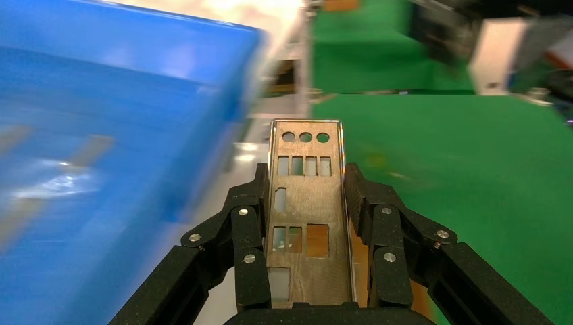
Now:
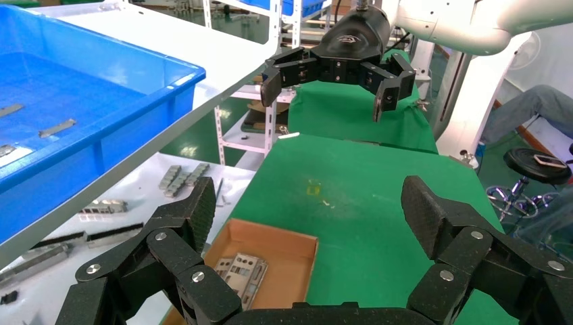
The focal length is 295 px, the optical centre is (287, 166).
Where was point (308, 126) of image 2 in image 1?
[328, 82]
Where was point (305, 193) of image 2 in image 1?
[368, 165]
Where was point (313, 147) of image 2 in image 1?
[356, 109]
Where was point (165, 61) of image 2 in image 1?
[208, 28]
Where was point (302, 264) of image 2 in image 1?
hidden
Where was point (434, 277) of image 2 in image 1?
on the gripper
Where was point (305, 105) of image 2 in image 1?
[323, 59]
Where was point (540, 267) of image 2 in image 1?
on the gripper
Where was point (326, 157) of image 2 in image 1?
[375, 118]
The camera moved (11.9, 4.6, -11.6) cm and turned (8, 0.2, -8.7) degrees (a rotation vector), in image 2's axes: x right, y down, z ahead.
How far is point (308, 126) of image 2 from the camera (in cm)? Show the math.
Match in image 1: (328, 82)
Lens distortion: small
Corrected for the turn = (328, 82) rotated by (-8, -0.2, 8.7) degrees = (335, 132)
Parallax in x = 335 - 308 = 27 px
Pixels from centre = 335 - 287 = 48 px
Depth = (focal length × move right - pixels from centre × move ahead) / parallax = (295 × 11.9 - 48 × (-11.6)) / 27 = (3510.5 - (-556.8)) / 27 = 4067.3 / 27 = 150.6 cm
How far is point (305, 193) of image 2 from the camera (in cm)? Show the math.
Match in image 1: (368, 165)
Lens distortion: small
Corrected for the turn = (368, 165) rotated by (-8, -0.2, 8.7) degrees = (364, 219)
Parallax in x = 364 - 305 = 59 px
Pixels from centre = 364 - 287 = 77 px
Depth = (focal length × move right - pixels from centre × move ahead) / parallax = (295 × 11.9 - 77 × (-11.6)) / 59 = (3510.5 - (-893.2)) / 59 = 4403.7 / 59 = 74.6 cm
